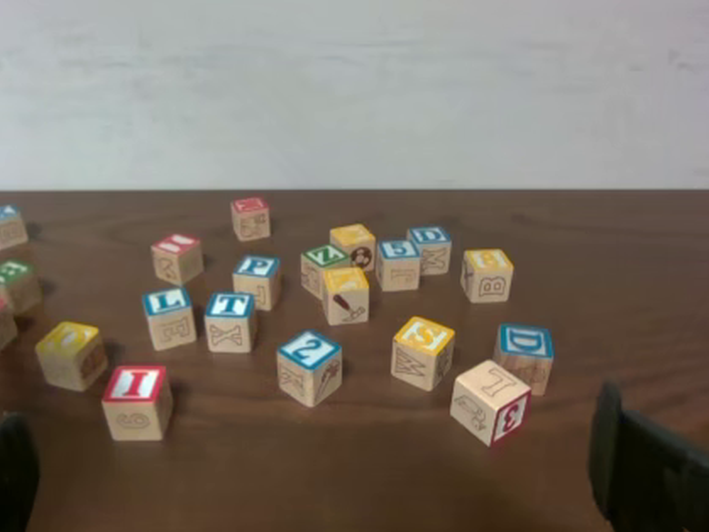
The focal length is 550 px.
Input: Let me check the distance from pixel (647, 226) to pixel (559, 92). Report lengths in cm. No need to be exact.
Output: 16 centimetres.
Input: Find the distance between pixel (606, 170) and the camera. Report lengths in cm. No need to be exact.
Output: 63 centimetres.
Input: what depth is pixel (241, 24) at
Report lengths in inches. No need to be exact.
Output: 21 inches.
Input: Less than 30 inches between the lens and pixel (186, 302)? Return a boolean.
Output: True
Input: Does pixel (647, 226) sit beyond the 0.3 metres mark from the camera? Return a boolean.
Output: True
